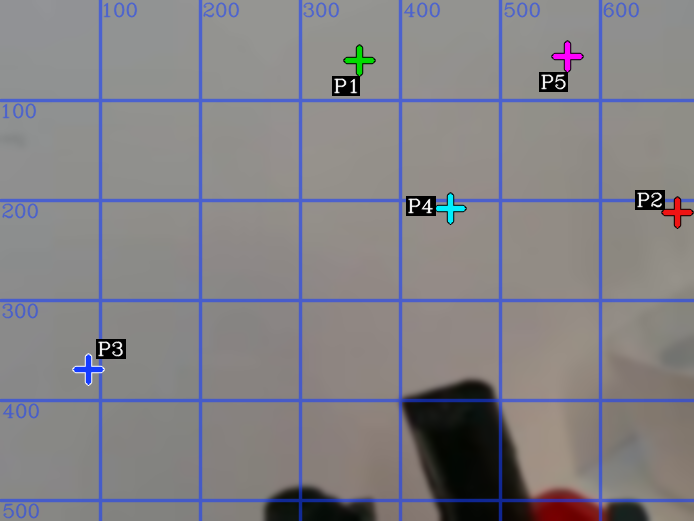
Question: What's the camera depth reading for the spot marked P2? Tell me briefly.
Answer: Approximately 56.2 cm.

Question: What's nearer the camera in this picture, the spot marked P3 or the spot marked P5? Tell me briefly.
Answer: The spot marked P3 is nearer the lens.

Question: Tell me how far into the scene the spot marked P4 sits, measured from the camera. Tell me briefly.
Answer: Around 49.2 cm.

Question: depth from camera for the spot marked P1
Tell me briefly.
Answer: 46.2 cm.

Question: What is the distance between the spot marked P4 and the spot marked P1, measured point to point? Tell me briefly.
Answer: approx 11.0 cm

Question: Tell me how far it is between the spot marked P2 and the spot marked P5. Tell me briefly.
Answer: I'd say 15.5 cm.

